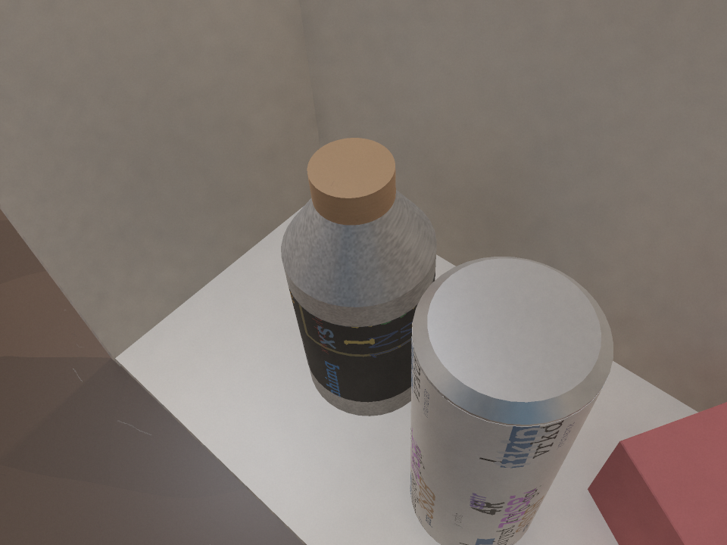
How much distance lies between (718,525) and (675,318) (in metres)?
0.085

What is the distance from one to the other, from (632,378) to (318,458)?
6.10 inches

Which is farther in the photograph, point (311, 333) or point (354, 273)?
point (311, 333)

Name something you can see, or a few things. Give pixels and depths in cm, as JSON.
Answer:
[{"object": "can", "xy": [499, 393], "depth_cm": 15.1}]

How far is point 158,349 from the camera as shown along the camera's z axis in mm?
324

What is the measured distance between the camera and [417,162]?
12.22 inches

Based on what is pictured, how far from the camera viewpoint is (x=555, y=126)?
0.238 metres

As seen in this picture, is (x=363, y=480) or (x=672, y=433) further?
(x=363, y=480)

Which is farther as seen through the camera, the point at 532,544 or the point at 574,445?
the point at 574,445

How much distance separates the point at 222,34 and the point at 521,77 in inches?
5.11

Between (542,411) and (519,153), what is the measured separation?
140 millimetres

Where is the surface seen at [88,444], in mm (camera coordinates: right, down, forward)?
(-134, 84, 302)

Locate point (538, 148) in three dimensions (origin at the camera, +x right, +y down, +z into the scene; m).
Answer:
(0.071, -0.050, 0.251)

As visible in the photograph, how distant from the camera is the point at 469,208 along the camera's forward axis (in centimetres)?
30.5

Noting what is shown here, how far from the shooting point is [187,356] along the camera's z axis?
32.0cm

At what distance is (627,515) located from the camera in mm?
237

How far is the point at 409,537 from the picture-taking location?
25.9 centimetres

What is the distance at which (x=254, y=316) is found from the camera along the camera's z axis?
333 millimetres
